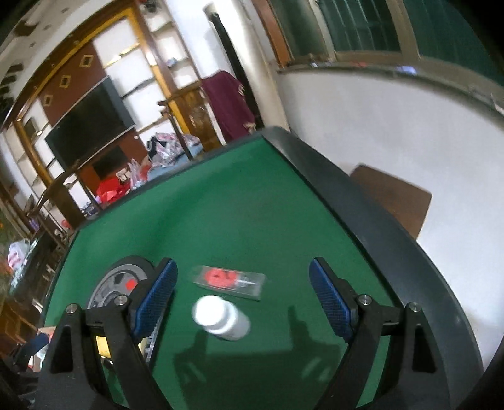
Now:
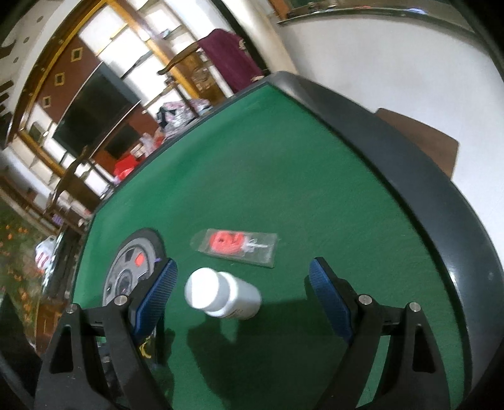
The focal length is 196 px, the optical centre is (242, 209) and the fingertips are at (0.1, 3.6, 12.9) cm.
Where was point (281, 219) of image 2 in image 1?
[268, 262]
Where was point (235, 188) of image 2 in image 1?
[228, 232]
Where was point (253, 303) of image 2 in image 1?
[245, 328]
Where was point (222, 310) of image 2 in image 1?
[221, 329]
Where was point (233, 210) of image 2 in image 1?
[226, 251]
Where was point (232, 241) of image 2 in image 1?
[226, 277]
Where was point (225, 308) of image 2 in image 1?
[224, 327]
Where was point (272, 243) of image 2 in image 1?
[260, 282]
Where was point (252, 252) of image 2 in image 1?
[244, 287]
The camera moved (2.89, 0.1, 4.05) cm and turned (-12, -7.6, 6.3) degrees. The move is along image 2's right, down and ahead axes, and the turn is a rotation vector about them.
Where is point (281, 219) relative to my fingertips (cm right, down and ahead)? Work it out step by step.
Same point in image 1: (268, 262)
Lens distortion: too large to triangulate
Estimated depth ≈ 19.8 cm
Right of the camera = (x - centre x) * depth / focal length = (281 - 242) * 19.8 / 196 = 3.9 cm
Down from the camera = (y - centre y) * depth / focal length = (219 - 209) * 19.8 / 196 = 1.0 cm
Offset = (right, down, depth) - fingertips = (3.9, 1.0, 19.8) - (0.1, 3.6, 12.9) = (3.8, -2.6, 6.9) cm
Between the fingers? no
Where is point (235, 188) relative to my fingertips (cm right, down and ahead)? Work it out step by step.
Same point in image 1: (228, 232)
Lens distortion: small
Without the rotation = (228, 232) rotated by (12, 7.6, -6.3) degrees = (254, 191)
Disparity in x = 254 - 235 = 19 px
Pixels from centre = 254 - 242 = 12 px
Depth = (focal length * move right - pixels from centre * move ahead) / disparity = (196 * 2.89 - 12 * 4.05) / 19 = (566.44 - 48.6) / 19 = 517.84 / 19 = 27.3 cm
Right of the camera = (x - centre x) * depth / focal length = (235 - 242) * 27.3 / 196 = -1.0 cm
Down from the camera = (y - centre y) * depth / focal length = (188 - 209) * 27.3 / 196 = -2.9 cm
Offset = (right, down, depth) - fingertips = (-1.0, -2.9, 27.3) - (0.1, 3.6, 12.9) = (-1.1, -6.5, 14.4) cm
Between the fingers? no
